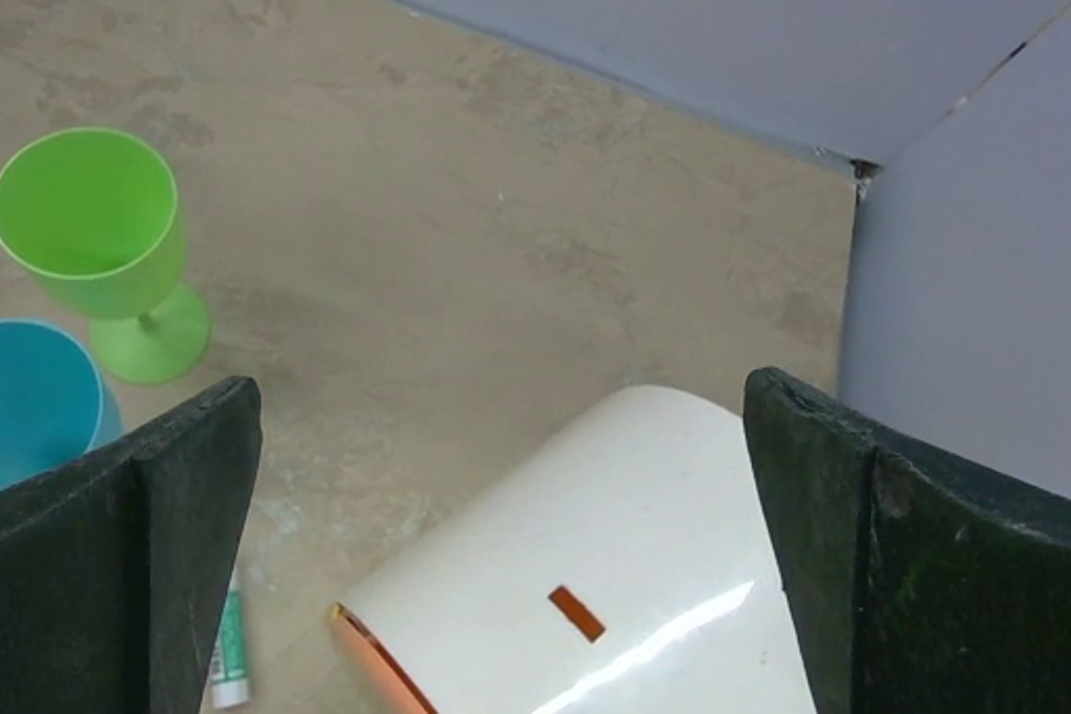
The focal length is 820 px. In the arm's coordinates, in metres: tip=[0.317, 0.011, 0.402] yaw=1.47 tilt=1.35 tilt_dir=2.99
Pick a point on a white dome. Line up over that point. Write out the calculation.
White dome: at (591, 619)
Going straight down, the gripper lands at: (402, 550)
Gap right in the image ≈ 0.062 m
Gap up in the image ≈ -0.029 m
Image right, in the arm's axes = (cos(yaw), sin(yaw)) = (cos(1.47), sin(1.47)) = (0.101, 0.995)
Image up, in the arm's axes = (-sin(yaw), cos(yaw)) = (-0.995, 0.101)
Move = gap right × image right + gap up × image up = 0.062 × (0.101, 0.995) + (-0.029) × (-0.995, 0.101) = (0.035, 0.059) m
Goal = tip + move = (0.317, 0.011) + (0.035, 0.059) = (0.352, 0.070) m
Distance to move = √(0.035² + 0.059²) = 0.069 m
Lined up to begin with (within 0.02 m)? 0.069 ≥ 0.02, so no
